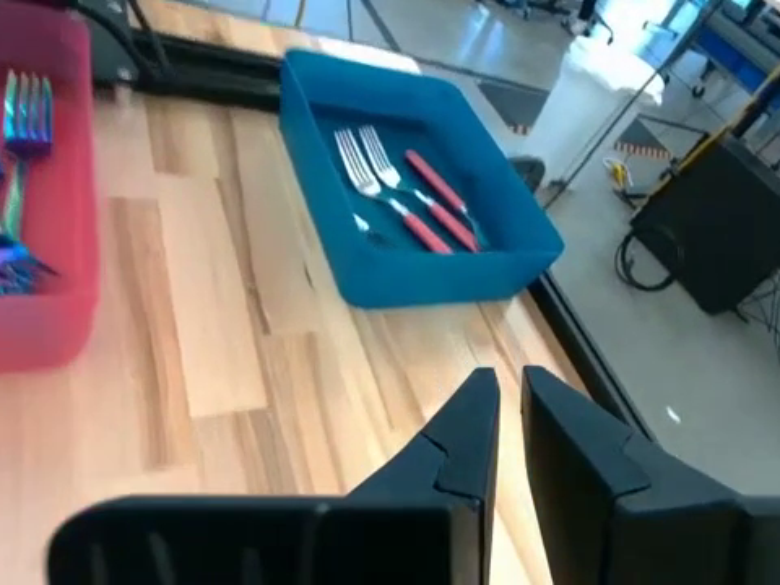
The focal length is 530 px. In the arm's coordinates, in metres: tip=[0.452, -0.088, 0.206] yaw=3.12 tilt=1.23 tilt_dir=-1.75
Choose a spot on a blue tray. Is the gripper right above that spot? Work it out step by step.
Blue tray: at (434, 285)
Going straight down, the gripper lands: below the picture
Offset right in the picture: about 0.039 m
Offset up in the picture: about 0.231 m
Picture right, in the arm's axes = (cos(yaw), sin(yaw)) = (cos(3.12), sin(3.12)) = (-1.000, 0.022)
Picture up, in the arm's axes = (-sin(yaw), cos(yaw)) = (-0.022, -1.000)
Move = offset right * picture right + offset up * picture up = 0.039 * (-1.000, 0.022) + 0.231 * (-0.022, -1.000) = (-0.044, -0.230) m
Goal = tip + move = (0.452, -0.088) + (-0.044, -0.230) = (0.408, -0.318) m
Distance to move = sqrt((-0.044)^2 + (-0.230)^2) = 0.234 m
Lined up (within 0.02 m)? 0.234 >= 0.02, so no
